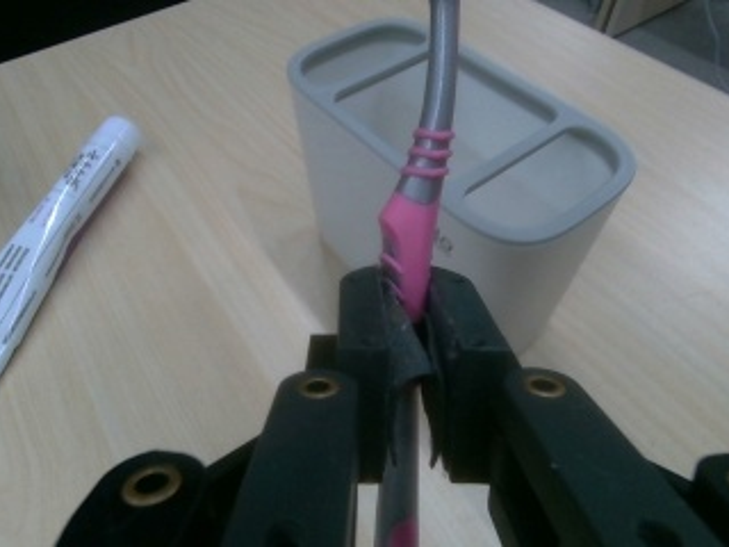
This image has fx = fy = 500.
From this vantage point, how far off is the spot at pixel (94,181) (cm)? The scene depth at the spot at pixel (94,181) is 31 cm.
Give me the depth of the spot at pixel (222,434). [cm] The estimated depth of the spot at pixel (222,434) from the camera is 24 cm.
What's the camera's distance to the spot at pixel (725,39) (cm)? In this image, the depth of the spot at pixel (725,39) is roughly 157 cm.
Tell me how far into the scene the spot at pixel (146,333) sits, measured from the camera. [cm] From the viewpoint of this photo, the spot at pixel (146,333) is 28 cm away.
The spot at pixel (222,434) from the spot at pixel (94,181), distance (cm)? The actual distance between the spot at pixel (222,434) and the spot at pixel (94,181) is close to 19 cm.
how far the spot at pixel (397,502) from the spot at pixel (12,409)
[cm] As the crow flies, the spot at pixel (397,502) to the spot at pixel (12,409) is 25 cm.
